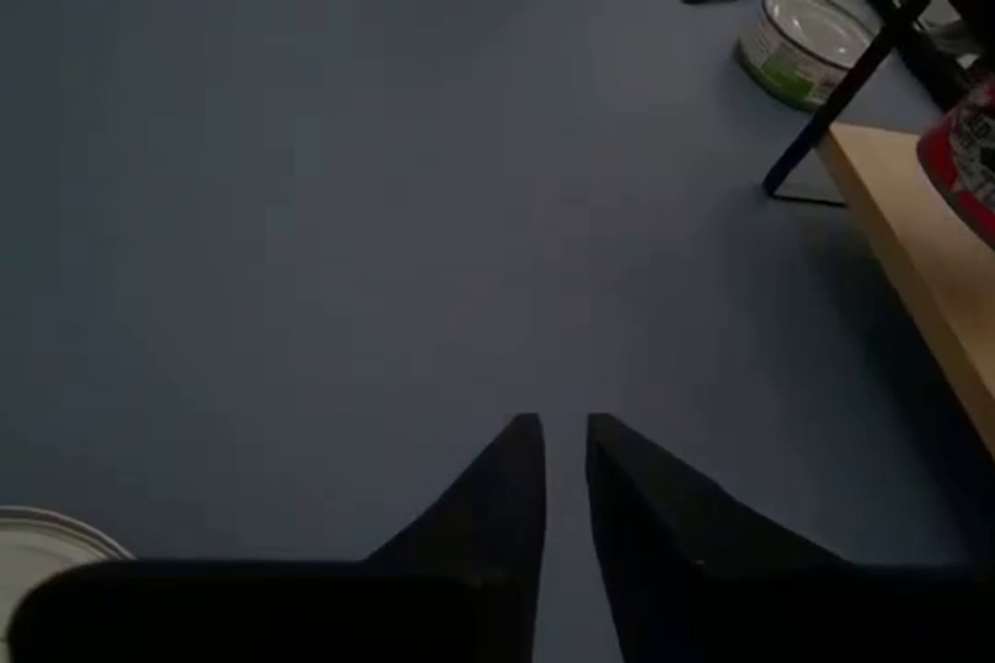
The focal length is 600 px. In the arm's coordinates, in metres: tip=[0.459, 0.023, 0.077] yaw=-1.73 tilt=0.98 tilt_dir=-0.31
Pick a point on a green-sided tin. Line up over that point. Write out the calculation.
Green-sided tin: at (817, 37)
Spot straight below the gripper: (477, 555)
Error right in the picture ≈ 0.190 m
Error up in the picture ≈ 0.305 m
Picture right, in the arm's axes = (cos(yaw), sin(yaw)) = (cos(-1.73), sin(-1.73)) = (-0.159, -0.987)
Picture up, in the arm's axes = (-sin(yaw), cos(yaw)) = (0.987, -0.159)
Move = error right * picture right + error up * picture up = 0.190 * (-0.159, -0.987) + 0.305 * (0.987, -0.159) = (0.271, -0.236) m
Goal = tip + move = (0.459, 0.023) + (0.271, -0.236) = (0.730, -0.213) m
Length of the move = sqrt(0.271^2 + (-0.236)^2) = 0.359 m
Lined up before the move (within 0.02 m)? 0.359 >= 0.02, so no
